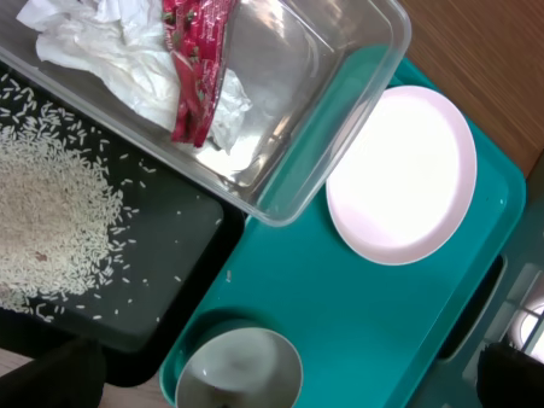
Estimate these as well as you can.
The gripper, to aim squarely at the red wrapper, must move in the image up.
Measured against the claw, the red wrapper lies left.
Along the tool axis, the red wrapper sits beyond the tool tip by 248 millimeters.
